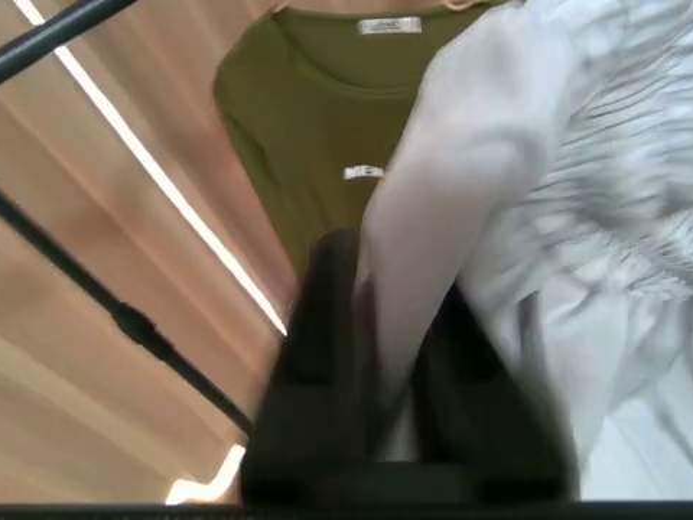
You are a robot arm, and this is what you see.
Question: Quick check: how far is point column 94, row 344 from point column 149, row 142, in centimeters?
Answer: Best guess: 38.5 cm.

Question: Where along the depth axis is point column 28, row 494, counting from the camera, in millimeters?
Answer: I'd say 927 mm.

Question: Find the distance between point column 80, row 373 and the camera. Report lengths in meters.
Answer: Its depth is about 0.833 m.

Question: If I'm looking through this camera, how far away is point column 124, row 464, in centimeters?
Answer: Somewhere near 101.6 cm.

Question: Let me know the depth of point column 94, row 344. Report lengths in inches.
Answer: Point column 94, row 344 sits about 31.8 in away.

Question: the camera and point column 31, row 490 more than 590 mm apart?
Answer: Yep

